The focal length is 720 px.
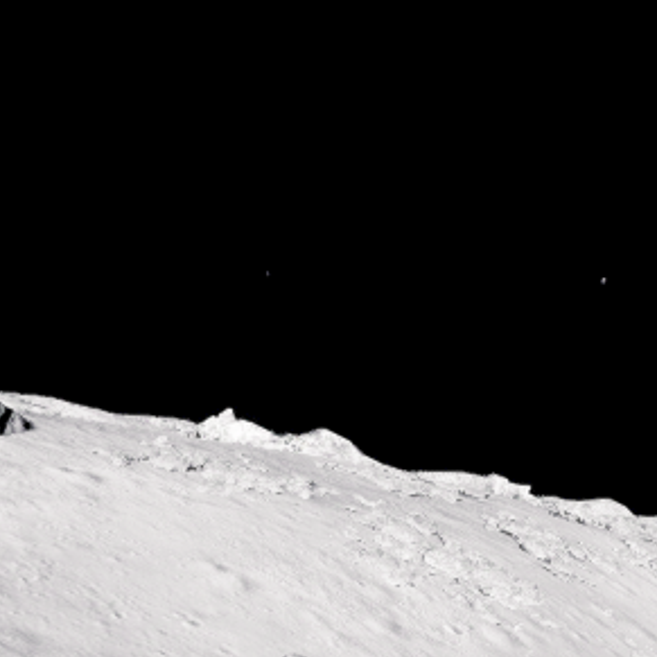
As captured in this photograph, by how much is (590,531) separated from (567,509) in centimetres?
252

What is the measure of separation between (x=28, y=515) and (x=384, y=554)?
12.1m

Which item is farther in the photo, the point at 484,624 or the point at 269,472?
the point at 269,472

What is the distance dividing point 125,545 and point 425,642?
9.59 metres

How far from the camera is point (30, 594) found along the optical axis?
16.9m

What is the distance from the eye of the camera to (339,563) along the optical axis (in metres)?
24.5

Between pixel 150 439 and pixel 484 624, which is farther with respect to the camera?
pixel 150 439

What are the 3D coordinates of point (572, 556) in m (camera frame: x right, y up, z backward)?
(12.78, -12.06, -35.34)

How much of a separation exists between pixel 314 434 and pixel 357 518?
59.0 feet

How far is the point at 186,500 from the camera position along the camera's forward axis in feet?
88.6

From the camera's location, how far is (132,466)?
29706 mm

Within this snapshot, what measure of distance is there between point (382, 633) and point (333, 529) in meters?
7.77

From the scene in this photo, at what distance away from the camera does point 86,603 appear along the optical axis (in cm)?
1720

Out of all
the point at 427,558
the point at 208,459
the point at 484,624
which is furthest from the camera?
the point at 208,459

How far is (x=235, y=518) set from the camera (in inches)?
1038

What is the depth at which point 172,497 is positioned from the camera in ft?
88.3

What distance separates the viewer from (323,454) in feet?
151

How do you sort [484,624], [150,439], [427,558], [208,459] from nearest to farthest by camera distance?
[484,624] < [427,558] < [208,459] < [150,439]

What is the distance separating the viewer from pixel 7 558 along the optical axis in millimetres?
18595

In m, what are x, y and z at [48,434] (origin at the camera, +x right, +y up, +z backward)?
(-11.94, -4.92, -31.74)

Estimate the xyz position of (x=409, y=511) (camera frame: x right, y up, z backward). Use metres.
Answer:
(3.87, -8.84, -32.89)

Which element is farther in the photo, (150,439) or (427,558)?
(150,439)

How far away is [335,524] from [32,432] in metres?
13.6
